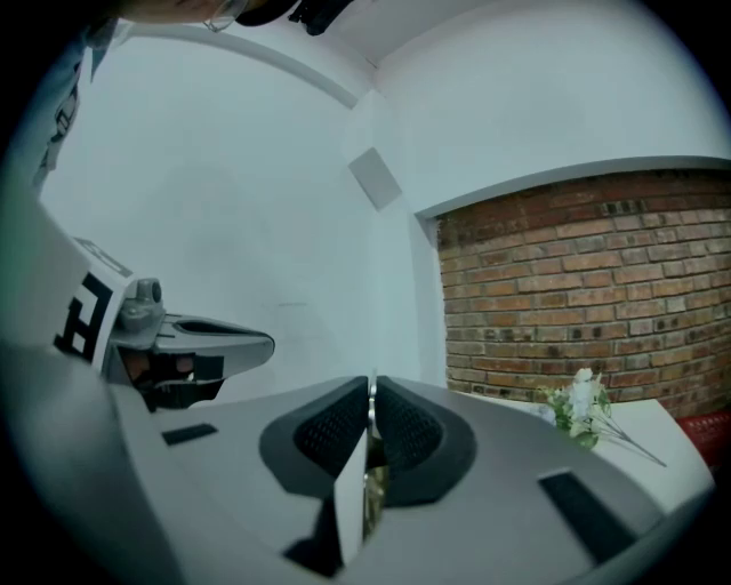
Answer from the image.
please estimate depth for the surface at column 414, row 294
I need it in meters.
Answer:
0.604 m
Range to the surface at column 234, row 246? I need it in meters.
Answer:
0.354 m
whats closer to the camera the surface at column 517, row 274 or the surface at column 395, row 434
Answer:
The surface at column 395, row 434
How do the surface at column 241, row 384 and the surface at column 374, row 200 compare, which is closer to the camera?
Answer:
The surface at column 241, row 384
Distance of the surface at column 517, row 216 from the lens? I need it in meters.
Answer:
0.504 m
